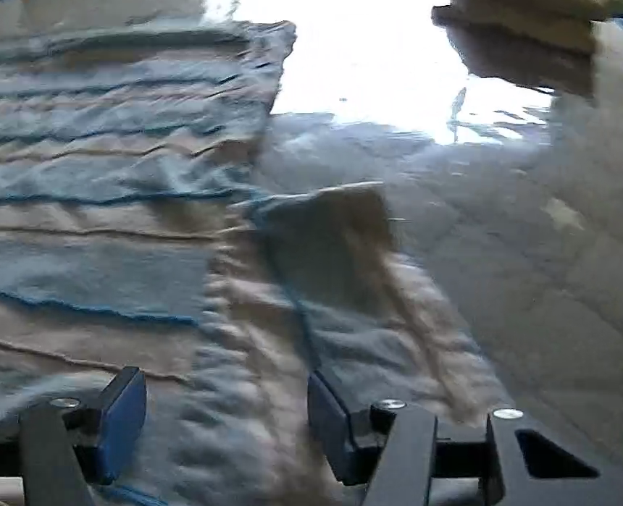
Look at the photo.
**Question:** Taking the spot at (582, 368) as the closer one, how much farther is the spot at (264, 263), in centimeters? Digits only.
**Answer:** 3.3

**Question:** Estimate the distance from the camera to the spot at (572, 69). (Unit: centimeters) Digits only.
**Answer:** 39.1

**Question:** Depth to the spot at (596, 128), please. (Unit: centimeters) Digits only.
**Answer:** 32.4

